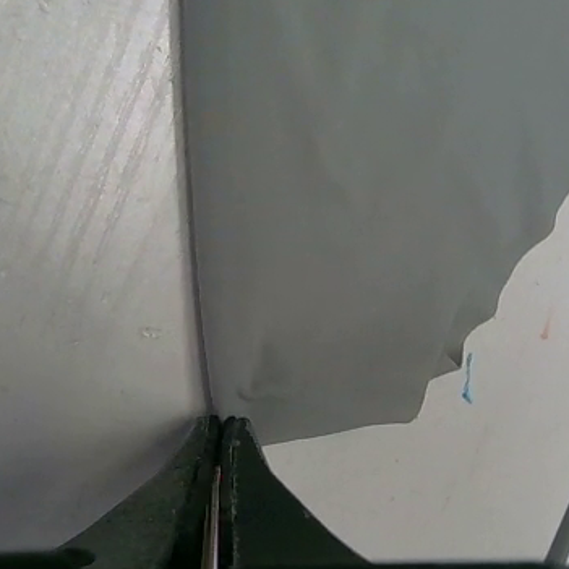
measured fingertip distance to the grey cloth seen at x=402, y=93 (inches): 4
